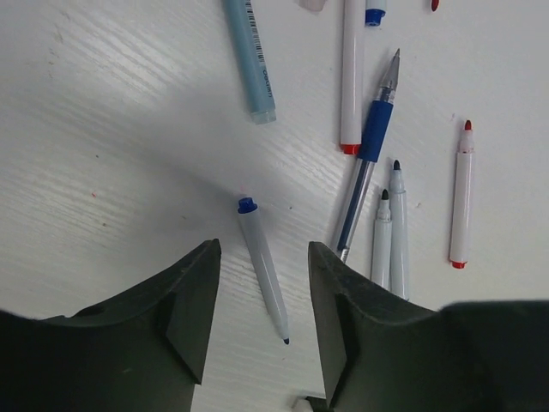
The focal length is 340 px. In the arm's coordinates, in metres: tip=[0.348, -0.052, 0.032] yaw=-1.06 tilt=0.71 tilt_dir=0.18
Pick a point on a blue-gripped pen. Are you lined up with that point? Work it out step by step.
Blue-gripped pen: pixel (371, 146)
Spot straight below the gripper: (254, 234)
Error right in the picture ≈ 0.058 m
Error up in the picture ≈ 0.043 m
Picture right, in the arm's axes = (cos(yaw), sin(yaw)) = (cos(-1.06), sin(-1.06)) = (0.489, -0.872)
Picture up, in the arm's axes = (-sin(yaw), cos(yaw)) = (0.872, 0.489)
Move = error right · picture right + error up · picture up = 0.058 · (0.489, -0.872) + 0.043 · (0.872, 0.489) = (0.066, -0.030) m
Target = tip + move = (0.348, -0.052) + (0.066, -0.030) = (0.414, -0.082) m
Length of the move = √(0.066² + (-0.030)²) = 0.072 m
Lined up (within 0.02 m)? 0.072 ≥ 0.02, so no
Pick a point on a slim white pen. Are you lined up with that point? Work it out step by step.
Slim white pen: pixel (262, 266)
Spot straight below the gripper: (254, 234)
Error right in the picture ≈ 0.004 m
Error up in the picture ≈ -0.017 m
Picture right, in the arm's axes = (cos(yaw), sin(yaw)) = (cos(-1.06), sin(-1.06)) = (0.489, -0.872)
Picture up, in the arm's axes = (-sin(yaw), cos(yaw)) = (0.872, 0.489)
Move = error right · picture right + error up · picture up = 0.004 · (0.489, -0.872) + (-0.017) · (0.872, 0.489) = (-0.013, -0.012) m
Target = tip + move = (0.348, -0.052) + (-0.013, -0.012) = (0.335, -0.064) m
Length of the move = √((-0.013)² + (-0.012)²) = 0.018 m
Lined up (within 0.02 m)? 0.018 < 0.02, so yes
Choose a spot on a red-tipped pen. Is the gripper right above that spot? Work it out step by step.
Red-tipped pen: pixel (461, 202)
Spot straight below the gripper: (254, 234)
Error right in the picture ≈ 0.121 m
Error up in the picture ≈ 0.010 m
Picture right, in the arm's axes = (cos(yaw), sin(yaw)) = (cos(-1.06), sin(-1.06)) = (0.489, -0.872)
Picture up, in the arm's axes = (-sin(yaw), cos(yaw)) = (0.872, 0.489)
Move = error right · picture right + error up · picture up = 0.121 · (0.489, -0.872) + 0.010 · (0.872, 0.489) = (0.068, -0.101) m
Target = tip + move = (0.348, -0.052) + (0.068, -0.101) = (0.416, -0.153) m
Length of the move = √(0.068² + (-0.101)²) = 0.122 m
Lined up (within 0.02 m)? 0.122 ≥ 0.02, so no
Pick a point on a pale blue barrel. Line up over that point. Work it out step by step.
Pale blue barrel: pixel (251, 60)
Spot straight below the gripper: (254, 234)
Error right in the picture ≈ -0.002 m
Error up in the picture ≈ 0.079 m
Picture right, in the arm's axes = (cos(yaw), sin(yaw)) = (cos(-1.06), sin(-1.06)) = (0.489, -0.872)
Picture up, in the arm's axes = (-sin(yaw), cos(yaw)) = (0.872, 0.489)
Move = error right · picture right + error up · picture up = -0.002 · (0.489, -0.872) + 0.079 · (0.872, 0.489) = (0.068, 0.040) m
Target = tip + move = (0.348, -0.052) + (0.068, 0.040) = (0.416, -0.012) m
Length of the move = √(0.068² + 0.040²) = 0.079 m
Lined up to begin with (within 0.02 m)? 0.079 ≥ 0.02, so no
